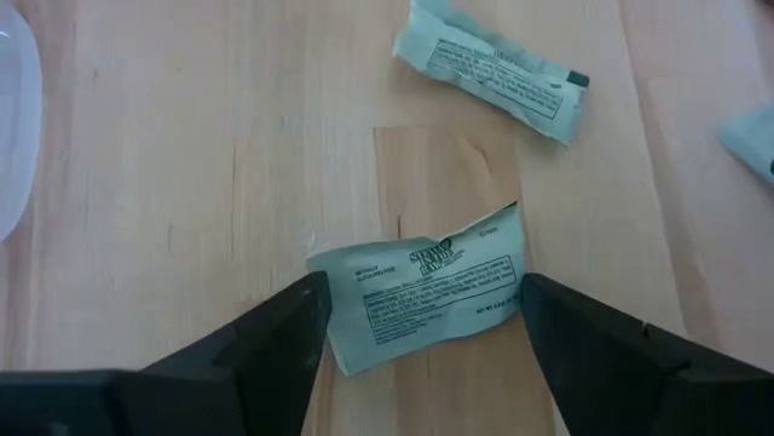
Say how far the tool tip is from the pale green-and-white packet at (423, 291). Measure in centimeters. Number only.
0.3
